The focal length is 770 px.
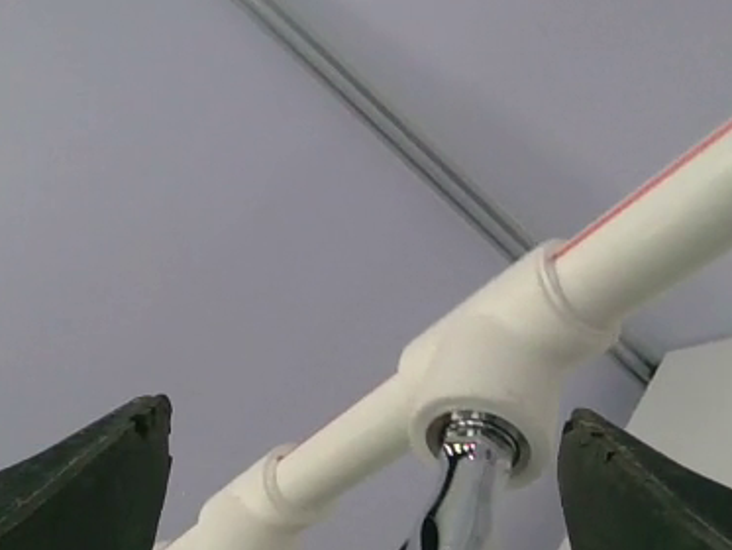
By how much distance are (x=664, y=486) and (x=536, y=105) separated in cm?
72.2

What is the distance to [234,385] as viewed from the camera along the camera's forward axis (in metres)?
0.803

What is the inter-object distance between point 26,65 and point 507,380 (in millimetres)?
763

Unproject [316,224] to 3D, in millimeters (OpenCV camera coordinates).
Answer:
(-55, -56, 880)

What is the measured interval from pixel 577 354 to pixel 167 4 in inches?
31.36

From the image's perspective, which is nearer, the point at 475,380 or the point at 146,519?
the point at 146,519

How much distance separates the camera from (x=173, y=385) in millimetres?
781

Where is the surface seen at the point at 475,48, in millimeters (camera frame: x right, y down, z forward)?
(109, -223, 776)

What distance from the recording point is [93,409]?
748 mm

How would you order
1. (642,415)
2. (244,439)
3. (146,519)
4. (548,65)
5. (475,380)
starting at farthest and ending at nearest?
(642,415), (244,439), (548,65), (475,380), (146,519)

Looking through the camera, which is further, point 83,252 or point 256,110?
point 256,110

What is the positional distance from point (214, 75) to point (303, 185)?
156 mm

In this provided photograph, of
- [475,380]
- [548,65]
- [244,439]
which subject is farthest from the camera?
[244,439]

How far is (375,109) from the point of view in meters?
0.920

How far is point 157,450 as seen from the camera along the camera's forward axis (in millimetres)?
144

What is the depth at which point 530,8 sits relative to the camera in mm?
703

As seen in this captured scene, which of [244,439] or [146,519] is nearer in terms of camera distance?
[146,519]

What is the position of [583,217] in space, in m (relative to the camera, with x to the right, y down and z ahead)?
(0.242, -0.063, 0.858)

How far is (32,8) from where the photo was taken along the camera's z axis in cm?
82.3

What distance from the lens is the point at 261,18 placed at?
0.911 metres

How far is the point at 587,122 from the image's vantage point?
0.757 metres

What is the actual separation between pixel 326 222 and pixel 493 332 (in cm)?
68.8

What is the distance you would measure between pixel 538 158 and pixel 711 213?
680mm
